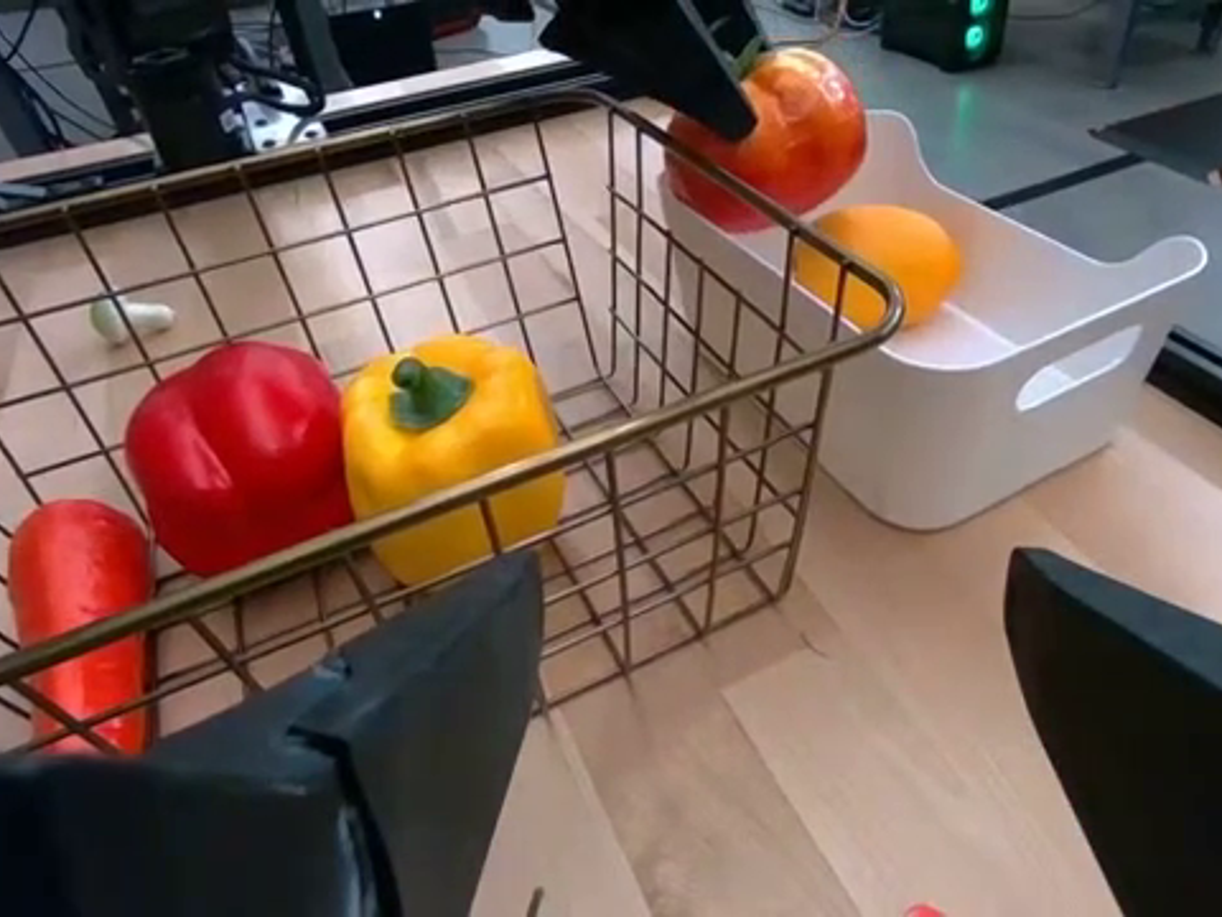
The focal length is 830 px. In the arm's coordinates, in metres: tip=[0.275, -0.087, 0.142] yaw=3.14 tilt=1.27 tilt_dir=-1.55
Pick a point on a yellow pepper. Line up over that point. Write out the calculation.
Yellow pepper: at (449, 411)
Spot straight below the gripper: below the image
Offset right in the image ≈ -0.095 m
Offset up in the image ≈ 0.144 m
Image right, in the arm's axes = (cos(yaw), sin(yaw)) = (cos(3.14), sin(3.14)) = (-1.000, 0.002)
Image up, in the arm's axes = (-sin(yaw), cos(yaw)) = (-0.002, -1.000)
Move = offset right · image right + offset up · image up = -0.095 · (-1.000, 0.002) + 0.144 · (-0.002, -1.000) = (0.095, -0.144) m
New position = tip + move = (0.275, -0.087) + (0.095, -0.144) = (0.370, -0.231) m
Length of the move = √(0.095² + (-0.144)²) = 0.173 m
Already lined up (within 0.02 m)? 0.173 ≥ 0.02, so no
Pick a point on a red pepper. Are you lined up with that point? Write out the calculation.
Red pepper: at (232, 444)
Spot straight below the gripper: below the image
Offset right in the image ≈ -0.173 m
Offset up in the image ≈ 0.146 m
Image right, in the arm's axes = (cos(yaw), sin(yaw)) = (cos(3.14), sin(3.14)) = (-1.000, 0.002)
Image up, in the arm's axes = (-sin(yaw), cos(yaw)) = (-0.002, -1.000)
Move = offset right · image right + offset up · image up = -0.173 · (-1.000, 0.002) + 0.146 · (-0.002, -1.000) = (0.173, -0.146) m
New position = tip + move = (0.275, -0.087) + (0.173, -0.146) = (0.448, -0.233) m
Length of the move = √(0.173² + (-0.146)²) = 0.226 m
Lined up (within 0.02 m)? 0.226 ≥ 0.02, so no
